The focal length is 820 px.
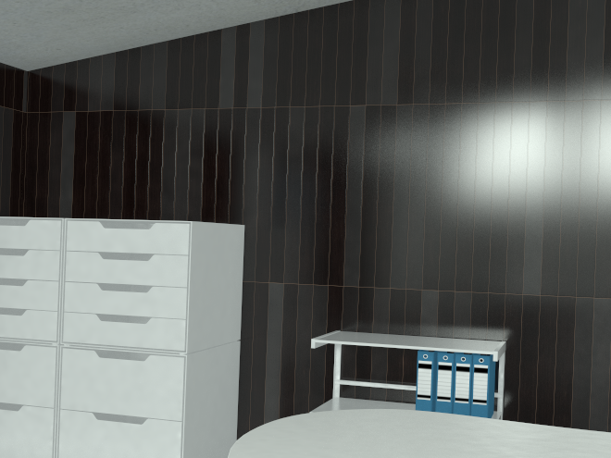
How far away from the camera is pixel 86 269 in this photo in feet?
12.2

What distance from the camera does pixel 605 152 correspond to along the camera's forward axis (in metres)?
3.60

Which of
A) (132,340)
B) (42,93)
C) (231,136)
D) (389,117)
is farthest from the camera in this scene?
(42,93)

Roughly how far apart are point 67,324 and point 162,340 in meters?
0.49

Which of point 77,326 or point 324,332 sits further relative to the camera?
point 324,332

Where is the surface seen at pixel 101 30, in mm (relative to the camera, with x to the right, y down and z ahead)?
(-996, -971, 4049)

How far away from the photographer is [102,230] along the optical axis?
3.71 m

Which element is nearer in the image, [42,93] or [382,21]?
[382,21]

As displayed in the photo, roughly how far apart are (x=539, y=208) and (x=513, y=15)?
900 millimetres

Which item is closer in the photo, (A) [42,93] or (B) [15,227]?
(B) [15,227]

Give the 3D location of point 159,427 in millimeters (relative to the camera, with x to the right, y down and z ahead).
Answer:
(-641, 876, 3612)

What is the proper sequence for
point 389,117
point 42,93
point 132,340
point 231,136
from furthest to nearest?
point 42,93 → point 231,136 → point 389,117 → point 132,340

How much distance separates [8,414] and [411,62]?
2516 millimetres

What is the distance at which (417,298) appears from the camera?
3.85 metres

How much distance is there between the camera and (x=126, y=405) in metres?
3.66

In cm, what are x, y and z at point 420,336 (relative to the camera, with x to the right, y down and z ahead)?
(54, 50, 382)

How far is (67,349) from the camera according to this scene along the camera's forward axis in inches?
148

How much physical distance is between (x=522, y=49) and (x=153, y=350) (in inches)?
84.5

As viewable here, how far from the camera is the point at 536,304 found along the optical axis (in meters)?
3.67

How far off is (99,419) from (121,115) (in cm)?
158

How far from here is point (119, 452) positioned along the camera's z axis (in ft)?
12.1

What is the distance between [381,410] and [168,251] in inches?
79.7

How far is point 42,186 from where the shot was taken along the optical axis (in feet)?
14.8
